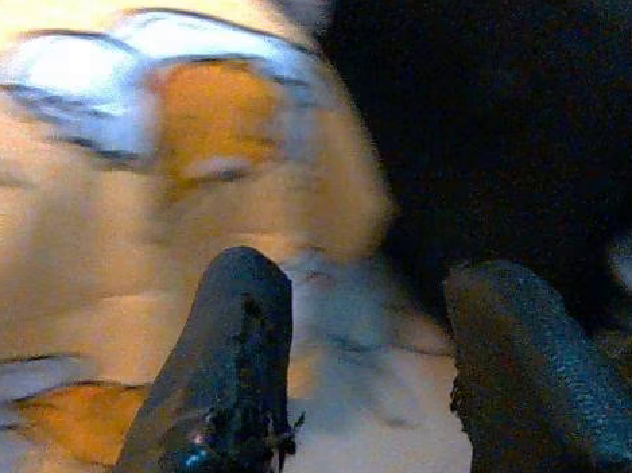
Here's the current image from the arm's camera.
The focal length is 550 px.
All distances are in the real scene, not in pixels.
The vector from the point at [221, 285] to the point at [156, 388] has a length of 2.0 cm.
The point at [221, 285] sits 8.2 cm from the camera.
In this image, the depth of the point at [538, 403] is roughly 6.5 cm.
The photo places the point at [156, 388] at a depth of 6.7 cm.
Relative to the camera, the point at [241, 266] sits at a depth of 8.9 cm.
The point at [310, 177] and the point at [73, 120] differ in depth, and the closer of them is the point at [73, 120].
